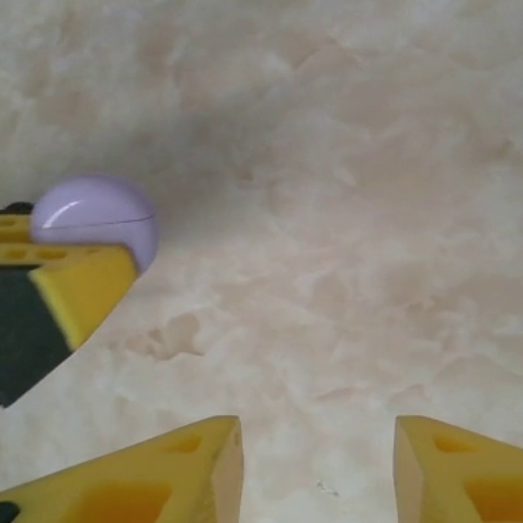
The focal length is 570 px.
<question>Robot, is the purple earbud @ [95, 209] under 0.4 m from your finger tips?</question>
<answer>Yes</answer>
